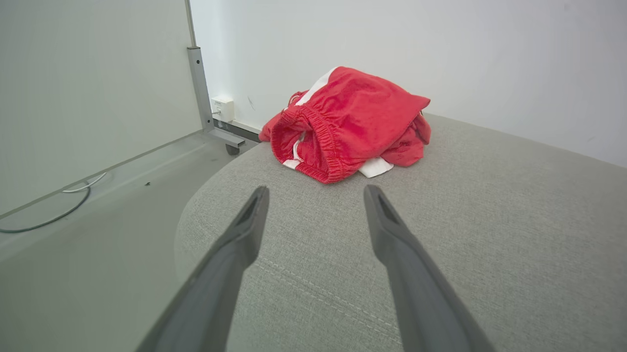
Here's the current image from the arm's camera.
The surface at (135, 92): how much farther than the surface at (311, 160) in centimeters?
41.0 cm.
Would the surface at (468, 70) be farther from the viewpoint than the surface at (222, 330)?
Yep.
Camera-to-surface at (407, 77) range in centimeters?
67.3 cm.
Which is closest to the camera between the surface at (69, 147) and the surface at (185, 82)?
The surface at (69, 147).
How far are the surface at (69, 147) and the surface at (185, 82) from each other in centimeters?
42.1 cm.
